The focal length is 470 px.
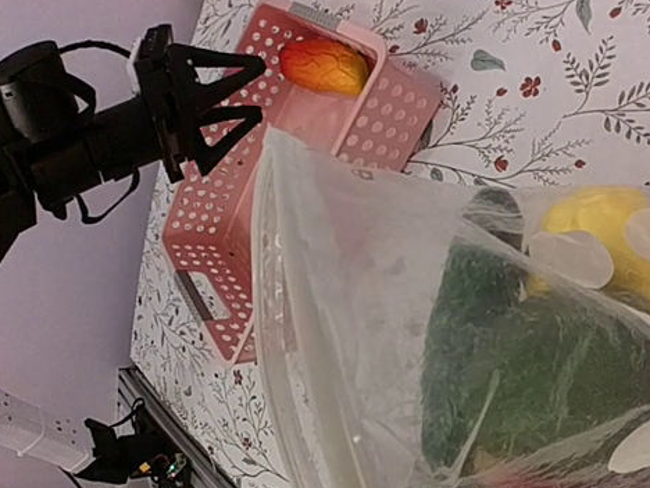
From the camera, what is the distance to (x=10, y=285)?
0.68m

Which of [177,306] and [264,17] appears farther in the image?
[177,306]

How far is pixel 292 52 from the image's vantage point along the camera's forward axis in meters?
0.43

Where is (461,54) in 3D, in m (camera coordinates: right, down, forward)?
(0.106, -0.151, 0.346)

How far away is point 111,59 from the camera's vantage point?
28.15 inches

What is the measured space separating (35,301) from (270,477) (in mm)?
527

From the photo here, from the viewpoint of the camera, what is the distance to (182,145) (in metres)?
0.36

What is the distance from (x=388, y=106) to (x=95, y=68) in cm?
61.0

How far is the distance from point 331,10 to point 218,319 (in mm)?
340

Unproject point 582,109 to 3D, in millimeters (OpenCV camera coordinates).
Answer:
(167, -91, 271)

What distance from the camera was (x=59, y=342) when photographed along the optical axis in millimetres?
751

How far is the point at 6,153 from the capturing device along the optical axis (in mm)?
292

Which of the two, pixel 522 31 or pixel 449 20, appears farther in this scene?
pixel 449 20

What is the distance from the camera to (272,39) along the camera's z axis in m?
0.45

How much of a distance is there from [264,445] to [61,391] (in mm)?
516

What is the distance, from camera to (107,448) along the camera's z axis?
0.58 metres

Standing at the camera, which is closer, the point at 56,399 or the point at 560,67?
the point at 560,67

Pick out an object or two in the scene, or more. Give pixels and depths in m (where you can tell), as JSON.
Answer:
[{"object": "pink basket", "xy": [218, 250], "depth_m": 0.534}, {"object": "clear zip-top bag", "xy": [529, 356]}, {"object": "zipper strip", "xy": [281, 356]}]
